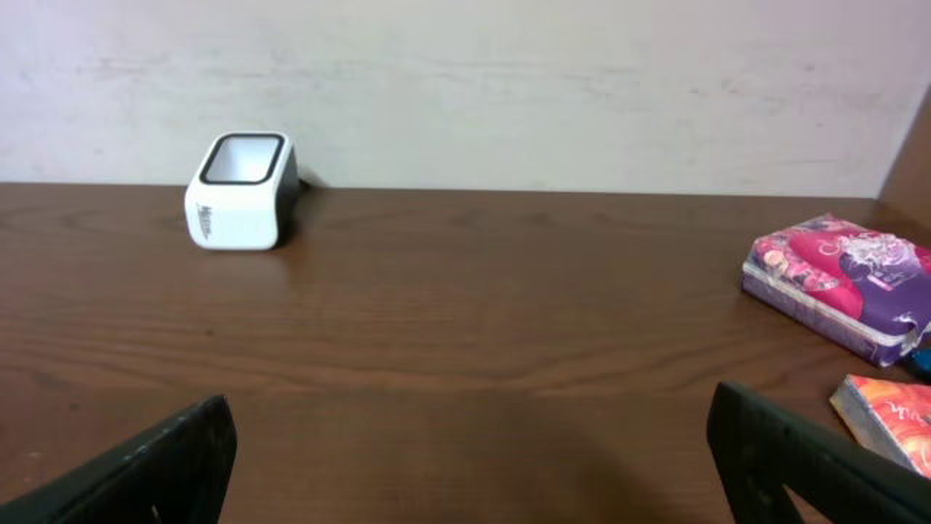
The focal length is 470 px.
What forward advance puts the fingertips level with the pink-purple pack?
[a] 0.504 m [b] 0.251 m
[b] 0.251 m
State whether the pink-purple pack appears left or right of the gripper.
[a] right [b] left
[a] right
